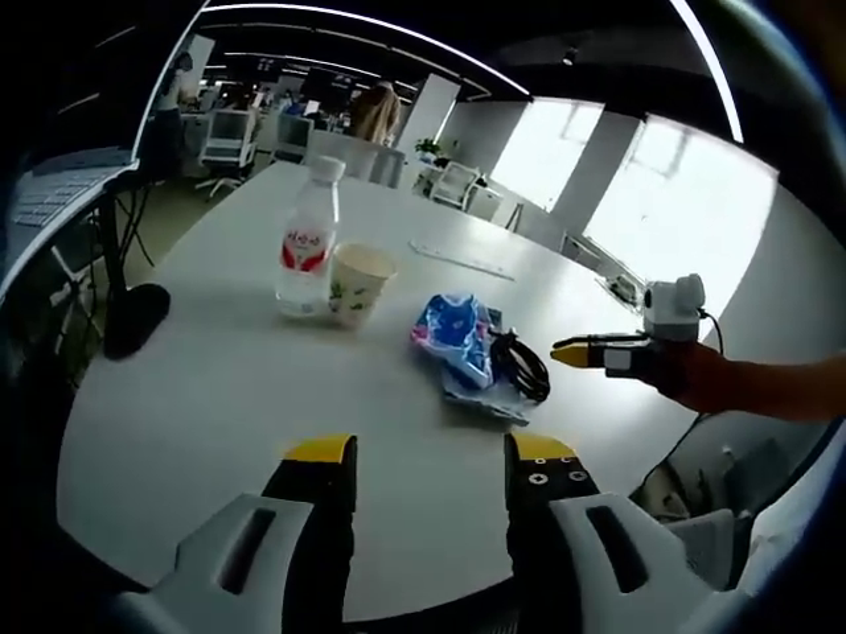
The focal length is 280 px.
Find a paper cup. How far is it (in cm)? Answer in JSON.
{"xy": [372, 276], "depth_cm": 27.4}
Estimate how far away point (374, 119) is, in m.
2.106
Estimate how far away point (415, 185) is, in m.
3.340
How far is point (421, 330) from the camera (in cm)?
31.3
